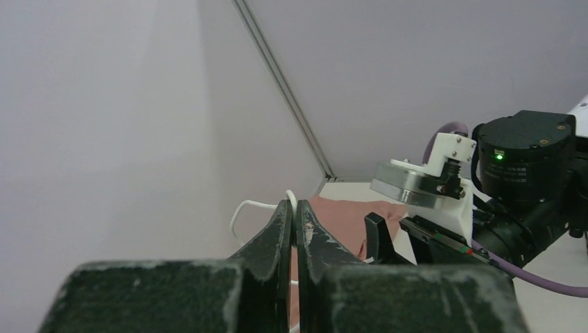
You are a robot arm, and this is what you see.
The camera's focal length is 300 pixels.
pixel x=355, y=58 vs pixel x=445, y=29, which is further away pixel x=355, y=58
Pixel x=184, y=69 nearer to the lens than pixel x=53, y=184? no
Find which of pixel x=258, y=168 and pixel x=532, y=98 lies farther from the camera. pixel x=258, y=168
Pixel x=182, y=41 is how far from the camera (cm)? 74.1 cm
I want to know how far pixel x=532, y=98 is from pixel x=53, y=184. Report lengths in cm. 101.5 cm
